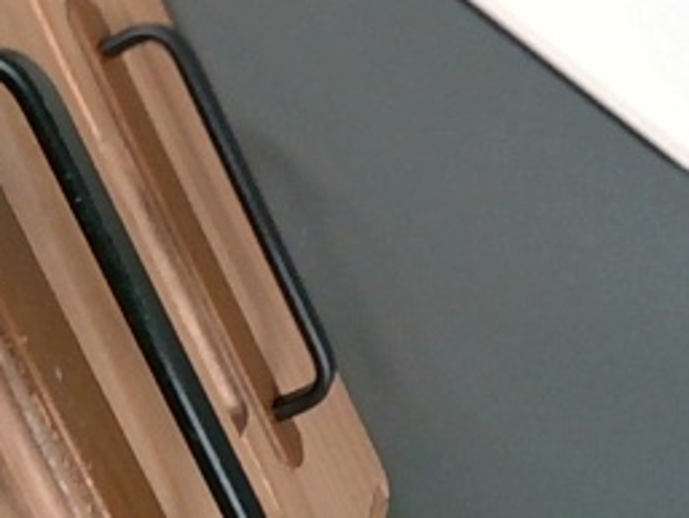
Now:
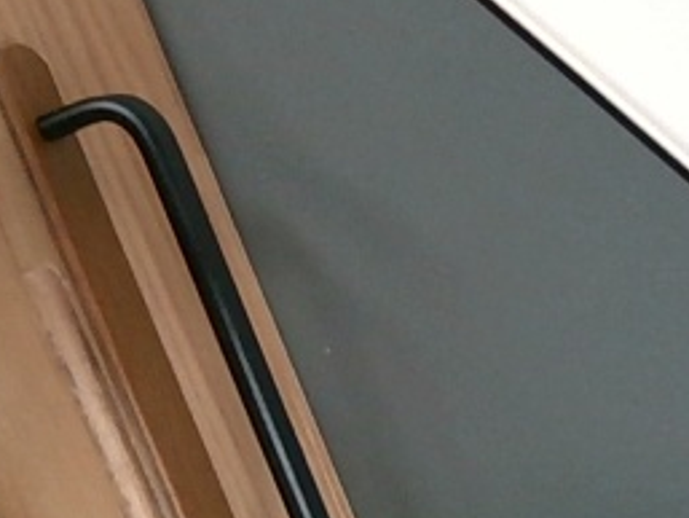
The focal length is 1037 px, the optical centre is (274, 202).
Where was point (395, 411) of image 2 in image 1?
[358, 274]
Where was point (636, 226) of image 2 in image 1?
[528, 116]
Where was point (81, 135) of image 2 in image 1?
[128, 55]
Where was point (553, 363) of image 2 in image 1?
[474, 226]
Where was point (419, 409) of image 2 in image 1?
[376, 270]
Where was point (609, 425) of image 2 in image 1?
[519, 269]
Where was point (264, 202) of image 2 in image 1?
[248, 119]
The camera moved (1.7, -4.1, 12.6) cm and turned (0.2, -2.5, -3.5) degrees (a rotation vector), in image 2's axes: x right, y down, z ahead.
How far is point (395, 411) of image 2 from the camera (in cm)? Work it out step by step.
Match in image 1: (358, 274)
Lens distortion: small
Corrected for the turn = (358, 274) rotated by (-0.2, 2.5, 3.5) degrees = (399, 284)
Shift in y = 284 - 411 = -127 px
Pixels from centre = 284 - 202 = 82 px
Depth = (focal length * move down - pixels from centre * move ahead) / shift = (1037 * (-4.1) - 82 * 12.6) / (-127) = (-4251.7 - 1033.2) / (-127) = -5284.9 / (-127) = 41.6 cm
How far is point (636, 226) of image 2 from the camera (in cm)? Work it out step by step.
Match in image 1: (528, 116)
Lens distortion: small
Corrected for the turn = (528, 116) rotated by (-0.2, 2.5, 3.5) degrees = (581, 136)
Shift in y = 136 - 226 = -90 px
Pixels from centre = 136 - 202 = -66 px
Depth = (focal length * move down - pixels from centre * move ahead) / shift = (1037 * (-4.1) - (-66) * 12.6) / (-90) = (-4251.7 - (-831.6)) / (-90) = -3420.1 / (-90) = 38.0 cm
